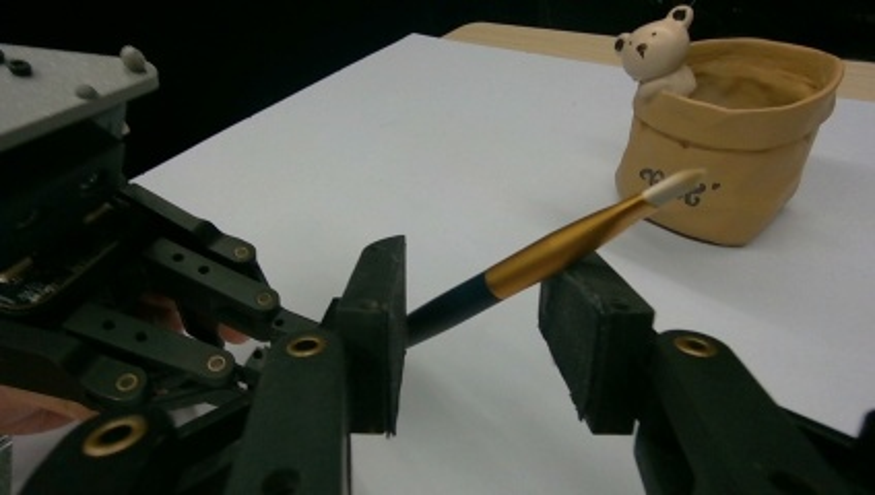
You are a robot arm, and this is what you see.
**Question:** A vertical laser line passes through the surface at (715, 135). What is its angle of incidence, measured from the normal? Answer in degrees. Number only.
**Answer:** 89

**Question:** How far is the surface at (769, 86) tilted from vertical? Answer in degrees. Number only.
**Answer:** 7

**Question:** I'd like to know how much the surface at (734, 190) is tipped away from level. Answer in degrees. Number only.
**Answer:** 86

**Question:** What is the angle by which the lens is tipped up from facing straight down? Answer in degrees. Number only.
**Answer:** 49

